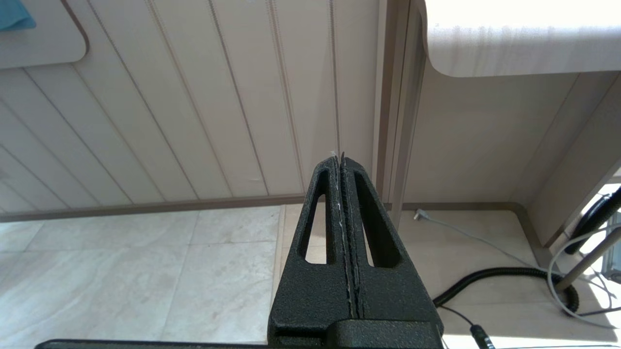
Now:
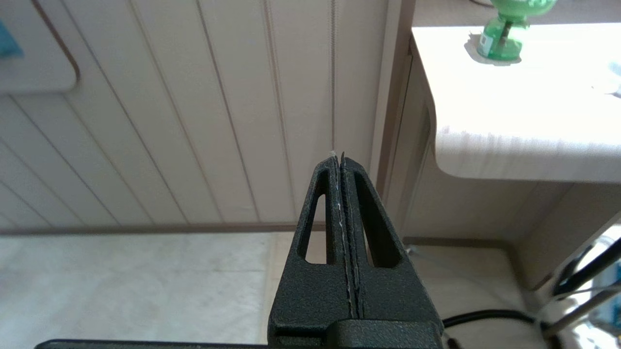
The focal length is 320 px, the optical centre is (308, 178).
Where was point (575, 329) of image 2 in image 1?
[590, 283]
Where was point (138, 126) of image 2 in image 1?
[146, 95]
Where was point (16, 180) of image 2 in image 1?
[34, 160]
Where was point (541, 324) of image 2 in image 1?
[553, 277]
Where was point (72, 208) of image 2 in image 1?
[86, 187]
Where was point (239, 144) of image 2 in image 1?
[244, 111]
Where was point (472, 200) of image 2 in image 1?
[478, 158]
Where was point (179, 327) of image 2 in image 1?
[194, 295]
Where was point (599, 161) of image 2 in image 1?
[591, 45]
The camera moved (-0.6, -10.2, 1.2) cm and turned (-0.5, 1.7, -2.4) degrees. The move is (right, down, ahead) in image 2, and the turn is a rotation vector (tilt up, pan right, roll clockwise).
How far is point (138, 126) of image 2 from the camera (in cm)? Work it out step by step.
Same point in image 1: (146, 95)
Lens distortion: small
Without the rotation = (146, 95) rotated by (0.5, -1.7, 2.4) degrees = (137, 84)
Shift in y = 84 - 126 = -42 px
Pixels from centre = 84 - 178 = -94 px
Depth = (focal length * move down - pixels from centre * move ahead) / shift = (320 * (-10.2) - (-94) * 1.2) / (-42) = (-3264 - (-112.8)) / (-42) = -3151.2 / (-42) = 75.0 cm
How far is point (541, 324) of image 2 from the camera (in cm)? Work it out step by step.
Same point in image 1: (553, 277)
Lens distortion: small
Without the rotation = (553, 277) rotated by (0.5, -1.7, 2.4) degrees = (533, 282)
Shift in y = 282 - 324 = -42 px
Pixels from centre = 282 - 178 = 104 px
Depth = (focal length * move down - pixels from centre * move ahead) / shift = (320 * (-10.2) - 104 * 1.2) / (-42) = (-3264 - 124.8) / (-42) = -3388.8 / (-42) = 80.7 cm
